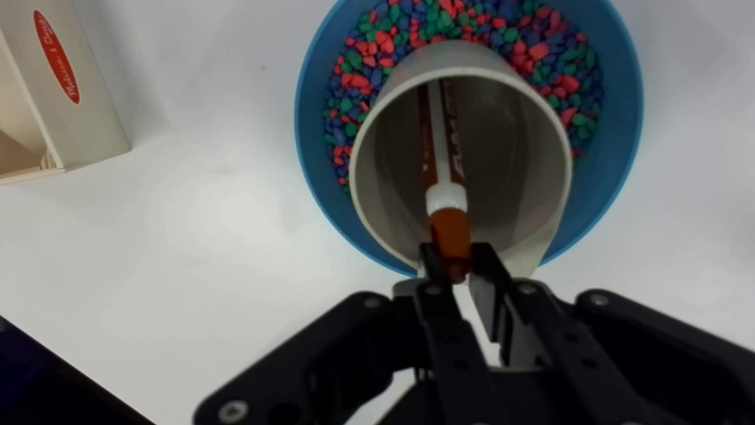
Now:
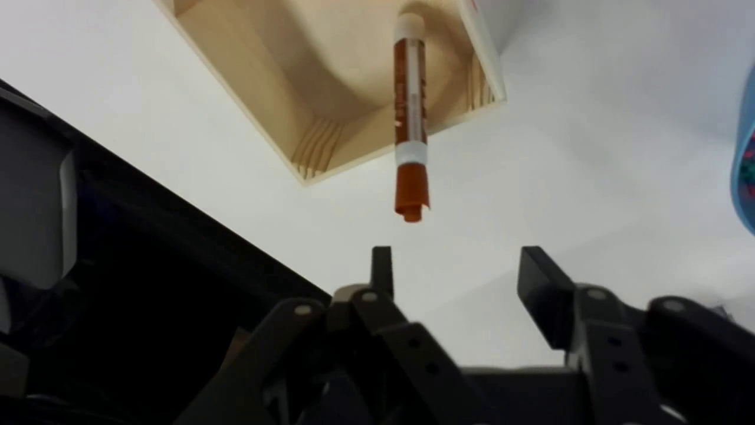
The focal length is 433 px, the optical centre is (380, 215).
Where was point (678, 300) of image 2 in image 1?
on the gripper
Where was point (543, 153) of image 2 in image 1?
[248, 211]
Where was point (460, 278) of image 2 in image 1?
[230, 359]
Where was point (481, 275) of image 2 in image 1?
[248, 354]
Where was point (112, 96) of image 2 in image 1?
out of view
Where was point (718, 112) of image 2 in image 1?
hidden
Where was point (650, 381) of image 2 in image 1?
on the gripper
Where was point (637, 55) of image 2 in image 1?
[282, 117]
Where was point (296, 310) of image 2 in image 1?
on the gripper
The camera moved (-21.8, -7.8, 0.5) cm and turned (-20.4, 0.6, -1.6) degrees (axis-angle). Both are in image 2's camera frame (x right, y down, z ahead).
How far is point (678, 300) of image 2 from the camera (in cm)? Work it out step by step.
Match in image 1: it moves with the camera, so can't triangulate
Depth: about 11.8 cm
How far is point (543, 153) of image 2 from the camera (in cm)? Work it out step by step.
Match in image 1: (248, 211)
Lens distortion: small
With the camera's turn undone = (248, 211) rotated by (20.4, -0.6, 1.6) degrees = (236, 45)
Shift in x = 236 - 543 = -307 px
Pixels from centre = 236 - 380 = -144 px
Depth = (focal length * move right - pixels from centre * move ahead) / shift = (433 * (-21.8) - (-144) * 0.5) / (-307) = (-9439.4 - (-72)) / (-307) = -9367.4 / (-307) = 30.5 cm
